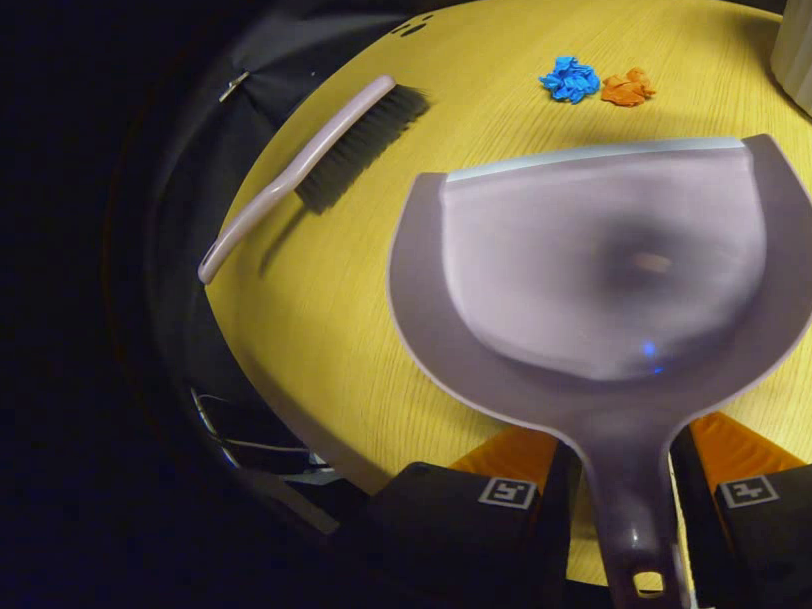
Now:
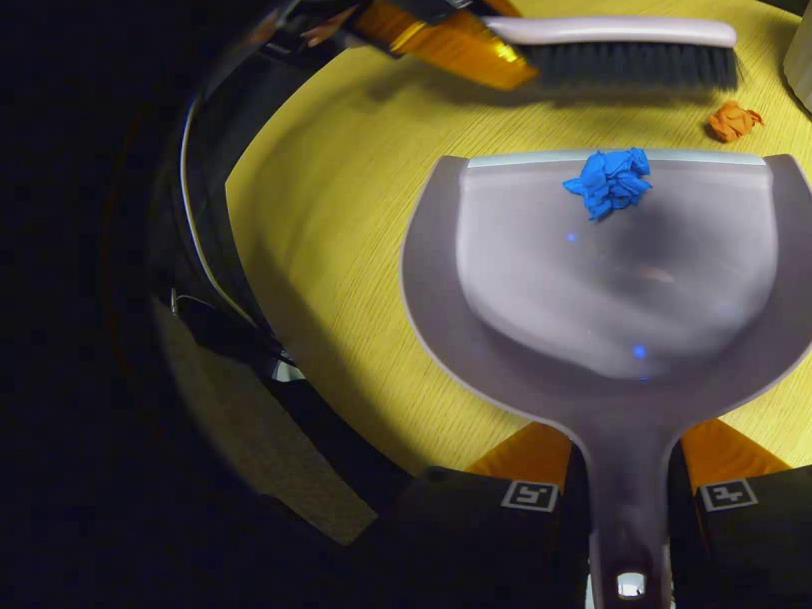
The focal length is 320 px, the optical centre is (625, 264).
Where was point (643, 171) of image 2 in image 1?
moved
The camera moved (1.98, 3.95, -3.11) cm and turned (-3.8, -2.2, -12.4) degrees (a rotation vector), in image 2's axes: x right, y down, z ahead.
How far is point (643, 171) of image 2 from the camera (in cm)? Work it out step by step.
Same point in image 1: it moved, so can't triangulate
Estimated depth ≈ 18.3 cm
